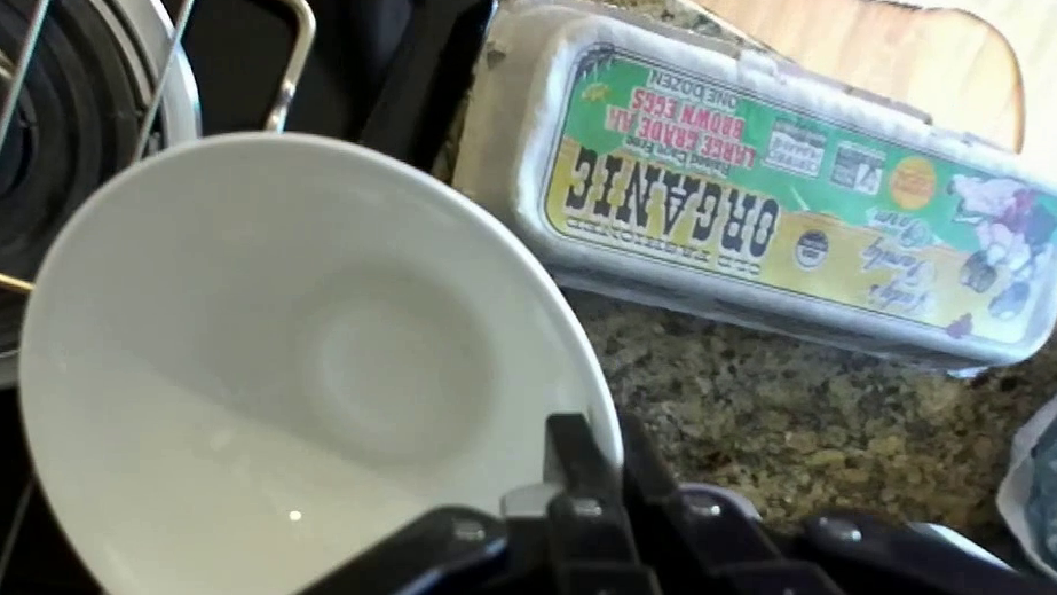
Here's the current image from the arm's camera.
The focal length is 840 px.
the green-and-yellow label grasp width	6.7cm
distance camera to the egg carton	30.4cm
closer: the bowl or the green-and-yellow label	the bowl
